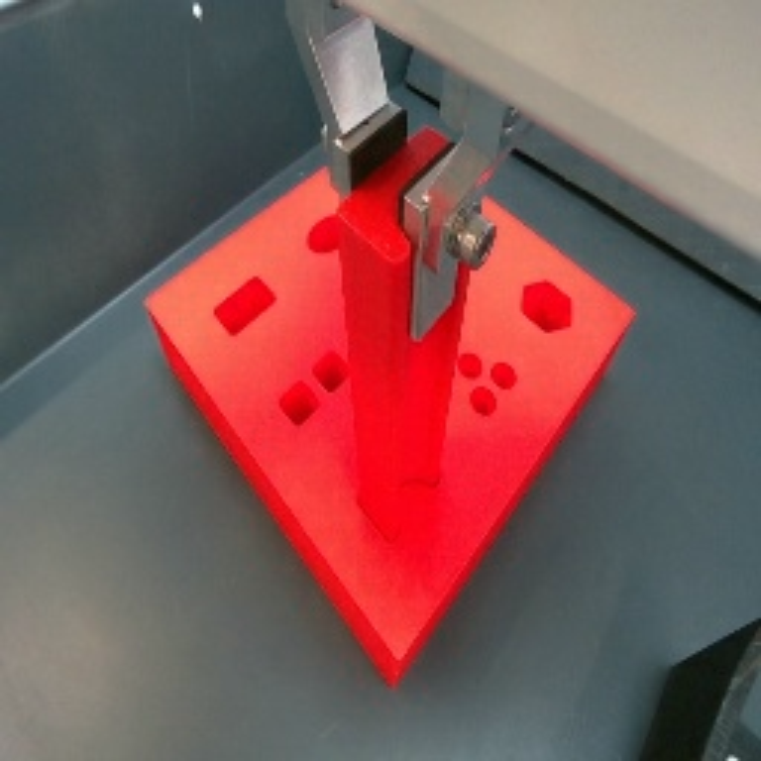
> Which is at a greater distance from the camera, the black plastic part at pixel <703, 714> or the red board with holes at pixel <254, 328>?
The red board with holes
